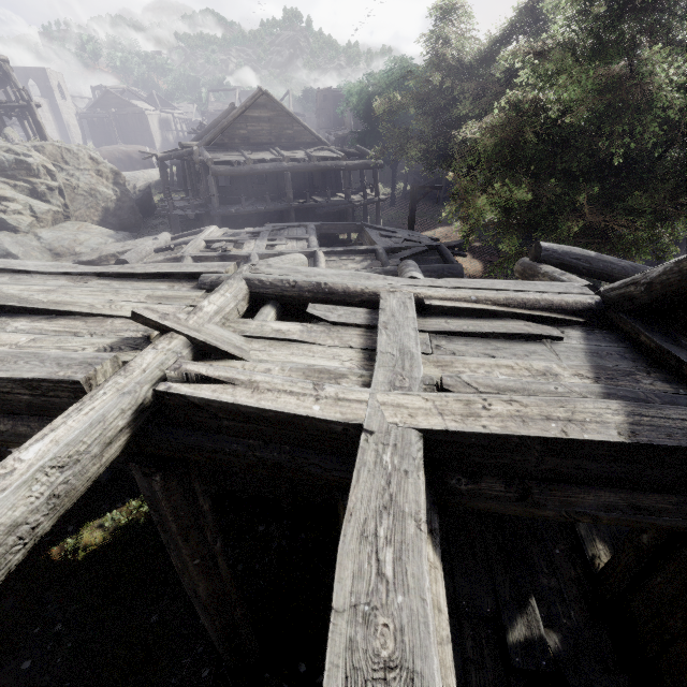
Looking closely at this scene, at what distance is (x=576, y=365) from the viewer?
9.98 ft

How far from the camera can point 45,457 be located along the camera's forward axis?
1.93 metres

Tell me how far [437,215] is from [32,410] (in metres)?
33.5

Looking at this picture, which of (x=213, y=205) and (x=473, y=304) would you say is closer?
(x=473, y=304)

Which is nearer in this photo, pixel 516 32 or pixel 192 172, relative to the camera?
pixel 516 32

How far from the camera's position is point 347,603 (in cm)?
131

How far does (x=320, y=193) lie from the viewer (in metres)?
24.9

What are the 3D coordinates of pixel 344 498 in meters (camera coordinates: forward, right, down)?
(2.73, 0.00, 1.23)

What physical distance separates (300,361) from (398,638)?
7.26ft

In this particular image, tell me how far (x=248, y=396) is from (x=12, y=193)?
22.0 meters

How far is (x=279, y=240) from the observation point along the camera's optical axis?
44.0 ft

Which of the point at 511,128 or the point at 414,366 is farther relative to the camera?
the point at 511,128

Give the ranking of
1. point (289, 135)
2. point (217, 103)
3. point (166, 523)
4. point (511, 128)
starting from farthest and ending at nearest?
point (217, 103)
point (289, 135)
point (511, 128)
point (166, 523)

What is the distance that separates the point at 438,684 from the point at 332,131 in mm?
54144

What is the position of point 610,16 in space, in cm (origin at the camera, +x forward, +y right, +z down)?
(814, 632, -775)

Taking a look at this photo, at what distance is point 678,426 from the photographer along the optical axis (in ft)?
6.97

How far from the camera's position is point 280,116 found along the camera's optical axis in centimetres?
2192

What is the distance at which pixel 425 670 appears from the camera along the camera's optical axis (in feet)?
3.77

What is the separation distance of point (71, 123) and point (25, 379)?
88451mm

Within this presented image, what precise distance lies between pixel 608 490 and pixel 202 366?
3.00 metres

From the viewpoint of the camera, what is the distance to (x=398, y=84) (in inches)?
1179

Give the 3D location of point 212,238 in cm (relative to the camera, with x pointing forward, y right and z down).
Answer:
(1351, -517, -412)

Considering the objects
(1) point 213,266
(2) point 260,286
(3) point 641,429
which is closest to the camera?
(3) point 641,429
